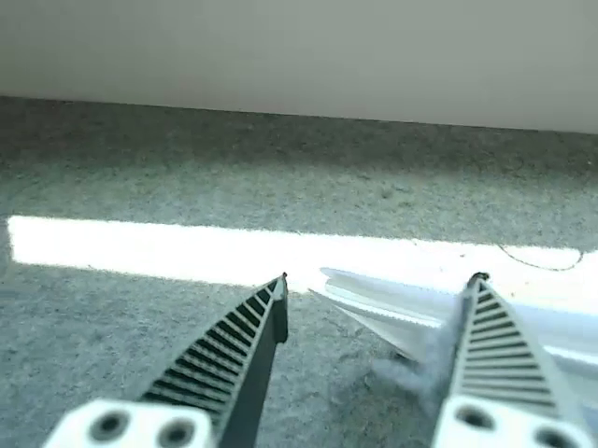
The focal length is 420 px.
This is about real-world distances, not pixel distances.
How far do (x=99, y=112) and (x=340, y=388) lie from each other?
1.353 feet

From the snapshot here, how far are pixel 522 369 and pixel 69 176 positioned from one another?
1.424ft

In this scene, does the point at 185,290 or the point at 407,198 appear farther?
the point at 407,198

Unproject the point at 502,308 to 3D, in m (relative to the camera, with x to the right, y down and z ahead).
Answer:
(0.051, 0.022, 0.107)

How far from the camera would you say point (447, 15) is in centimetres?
43.7

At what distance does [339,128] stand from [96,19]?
0.943 feet

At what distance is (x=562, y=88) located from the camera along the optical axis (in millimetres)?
492

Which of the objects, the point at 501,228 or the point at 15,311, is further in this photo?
the point at 501,228

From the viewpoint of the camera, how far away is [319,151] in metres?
0.472

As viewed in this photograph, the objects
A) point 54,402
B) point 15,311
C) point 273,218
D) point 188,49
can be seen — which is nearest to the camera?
point 54,402

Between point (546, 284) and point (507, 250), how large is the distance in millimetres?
42

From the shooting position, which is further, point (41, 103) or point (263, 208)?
point (41, 103)

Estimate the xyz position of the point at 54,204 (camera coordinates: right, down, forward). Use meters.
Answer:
(-0.224, -0.017, 0.390)

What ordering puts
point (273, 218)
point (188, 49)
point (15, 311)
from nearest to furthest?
point (15, 311) → point (273, 218) → point (188, 49)

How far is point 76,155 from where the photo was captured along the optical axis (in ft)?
1.444

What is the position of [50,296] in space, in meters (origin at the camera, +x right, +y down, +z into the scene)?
(-0.189, 0.056, 0.323)

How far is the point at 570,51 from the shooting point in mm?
461

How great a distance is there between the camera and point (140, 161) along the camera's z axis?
1.442 ft

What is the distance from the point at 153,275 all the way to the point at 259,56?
27.2 centimetres

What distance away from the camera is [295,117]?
0.517 m

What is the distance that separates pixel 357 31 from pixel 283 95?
110 mm

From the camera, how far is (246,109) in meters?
0.519

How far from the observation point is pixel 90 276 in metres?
0.338
